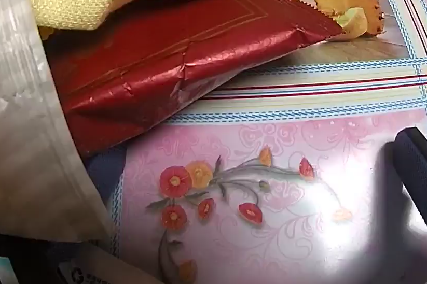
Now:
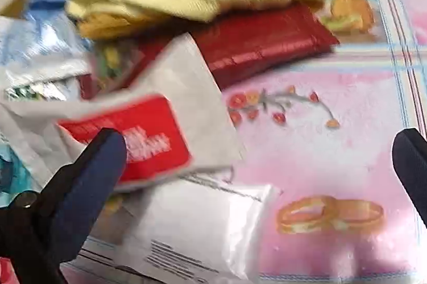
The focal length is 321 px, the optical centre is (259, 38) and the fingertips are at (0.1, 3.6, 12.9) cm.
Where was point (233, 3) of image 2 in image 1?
out of view
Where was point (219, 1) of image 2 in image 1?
out of view
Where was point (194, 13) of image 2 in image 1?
[65, 15]
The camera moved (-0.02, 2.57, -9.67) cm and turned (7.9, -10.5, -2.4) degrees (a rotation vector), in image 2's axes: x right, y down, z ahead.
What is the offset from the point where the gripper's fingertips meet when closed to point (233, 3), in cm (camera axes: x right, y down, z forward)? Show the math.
Match in image 1: out of view, so can't triangulate
Depth ≈ 19.9 cm
Right of the camera = (x − centre x) × depth ÷ focal length = (233 − 259) × 19.9 ÷ 321 = -1.6 cm
Down from the camera = (y − centre y) × depth ÷ focal length = (3 − 38) × 19.9 ÷ 321 = -2.2 cm
From the fingertips = (right, down, depth) − fingertips = (-1.6, -2.2, 19.9) − (0.1, 3.6, 12.9) = (-1.7, -5.8, 7.0) cm
Would the fingertips close on that exact spot? no
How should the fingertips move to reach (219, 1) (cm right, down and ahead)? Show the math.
Match in image 1: out of view, so can't triangulate
Depth ≈ 19.2 cm
Right of the camera = (x − centre x) × depth ÷ focal length = (219 − 259) × 19.2 ÷ 321 = -2.4 cm
Down from the camera = (y − centre y) × depth ÷ focal length = (1 − 38) × 19.2 ÷ 321 = -2.2 cm
From the fingertips = (right, down, depth) − fingertips = (-2.4, -2.2, 19.2) − (0.1, 3.6, 12.9) = (-2.5, -5.8, 6.3) cm
Would the fingertips close on that exact spot? no
